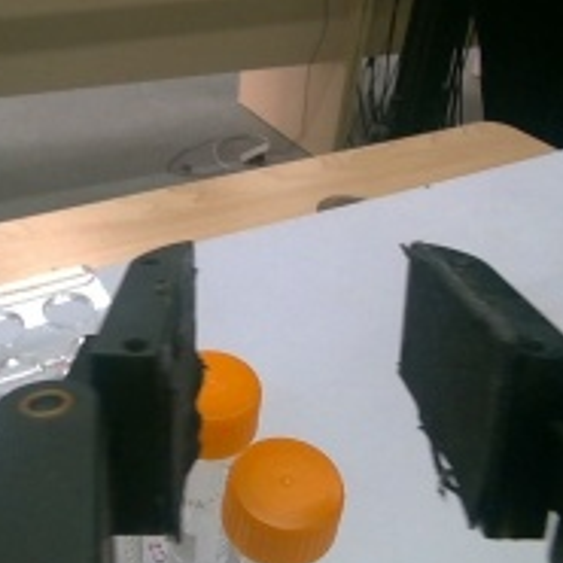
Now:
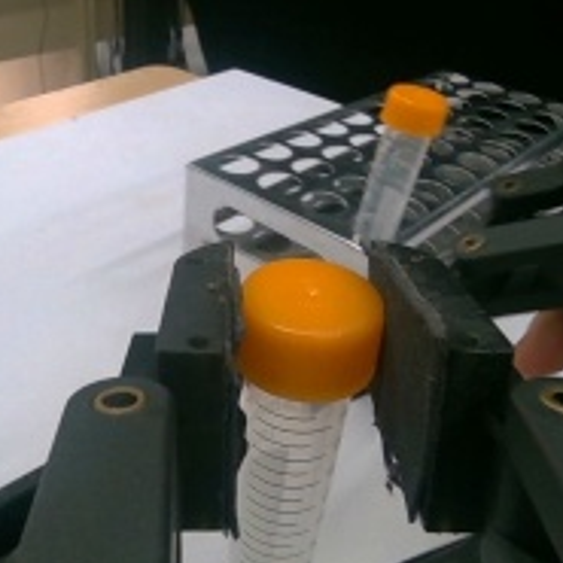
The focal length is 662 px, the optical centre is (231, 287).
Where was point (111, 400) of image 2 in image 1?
on the gripper
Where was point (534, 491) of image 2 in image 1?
on the gripper
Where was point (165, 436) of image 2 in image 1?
on the gripper
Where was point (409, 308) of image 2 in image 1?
on the gripper
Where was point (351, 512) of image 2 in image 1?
out of view
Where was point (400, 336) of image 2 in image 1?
on the gripper
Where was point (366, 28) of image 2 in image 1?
out of view
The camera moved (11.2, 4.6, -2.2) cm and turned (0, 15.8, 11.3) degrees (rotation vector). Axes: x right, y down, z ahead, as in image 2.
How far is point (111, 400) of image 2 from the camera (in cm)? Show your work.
Match in image 1: it moves with the camera, so can't triangulate
Depth ~ 7.5 cm
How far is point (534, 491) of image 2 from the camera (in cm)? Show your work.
Match in image 1: it moves with the camera, so can't triangulate
Depth ~ 6.4 cm
